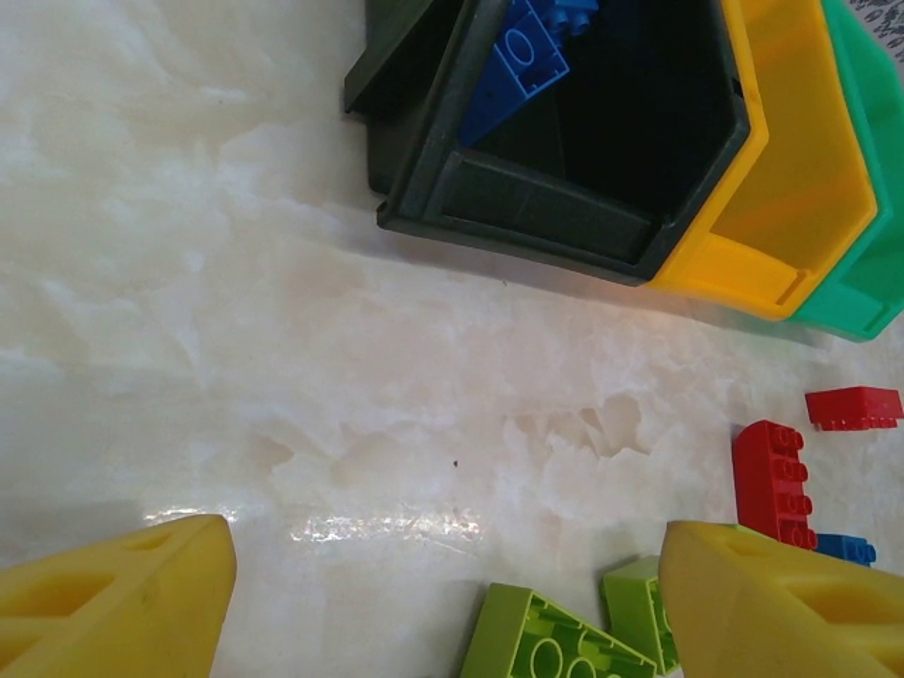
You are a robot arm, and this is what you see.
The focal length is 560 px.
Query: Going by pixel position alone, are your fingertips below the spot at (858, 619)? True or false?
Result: False.
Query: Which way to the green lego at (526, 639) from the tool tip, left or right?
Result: Right.
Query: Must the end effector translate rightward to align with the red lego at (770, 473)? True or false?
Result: True.
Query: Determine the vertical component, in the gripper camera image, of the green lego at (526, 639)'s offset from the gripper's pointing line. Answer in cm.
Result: 7.9 centimeters down.
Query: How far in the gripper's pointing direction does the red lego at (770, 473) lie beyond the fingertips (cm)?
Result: About 14.6 centimeters.
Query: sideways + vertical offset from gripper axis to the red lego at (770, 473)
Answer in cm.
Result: 15.8 centimeters right; 10.3 centimeters down.
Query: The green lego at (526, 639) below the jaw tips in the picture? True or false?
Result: True.
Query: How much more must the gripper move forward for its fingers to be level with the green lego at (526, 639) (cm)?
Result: About 4.0 centimeters.
